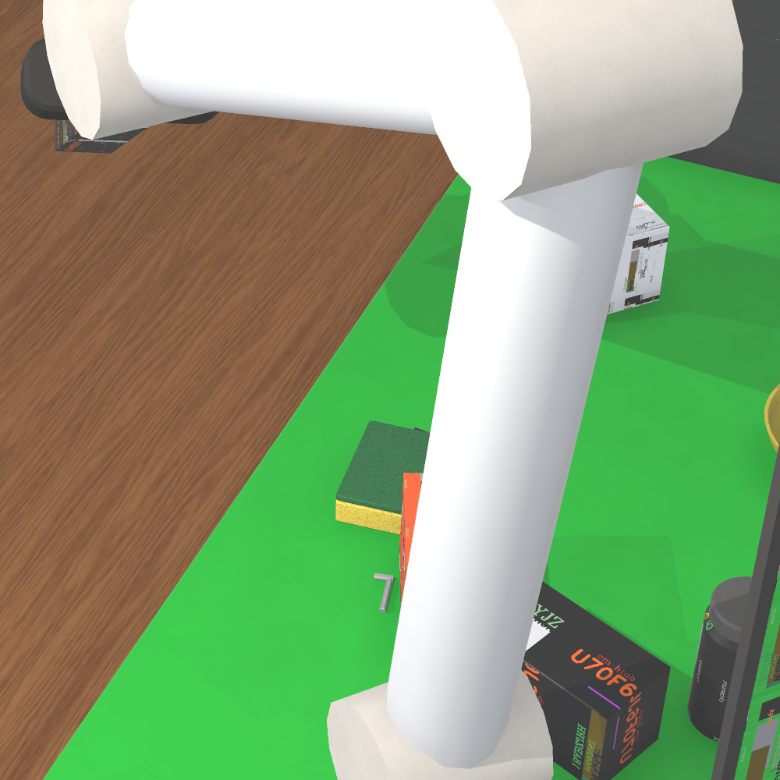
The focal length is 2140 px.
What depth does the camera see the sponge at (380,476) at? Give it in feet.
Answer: Approx. 5.5 ft
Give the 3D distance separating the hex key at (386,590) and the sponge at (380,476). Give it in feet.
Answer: Approx. 0.3 ft
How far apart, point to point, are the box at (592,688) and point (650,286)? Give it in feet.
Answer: Approx. 1.8 ft
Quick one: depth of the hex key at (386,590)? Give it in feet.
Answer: Approx. 5.3 ft
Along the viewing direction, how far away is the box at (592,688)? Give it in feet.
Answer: Approx. 4.7 ft
